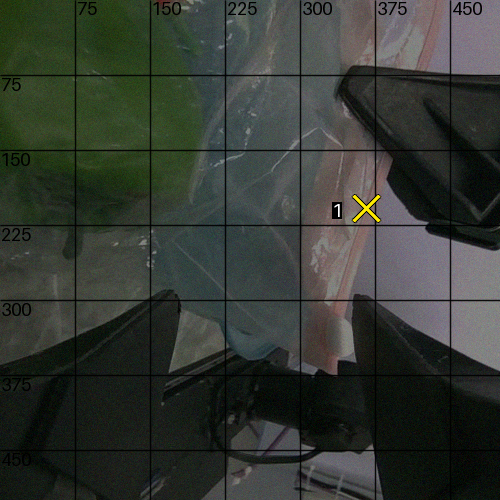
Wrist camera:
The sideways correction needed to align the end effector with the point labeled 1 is 4.0 cm to the right.
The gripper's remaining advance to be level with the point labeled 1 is 3.8 cm.
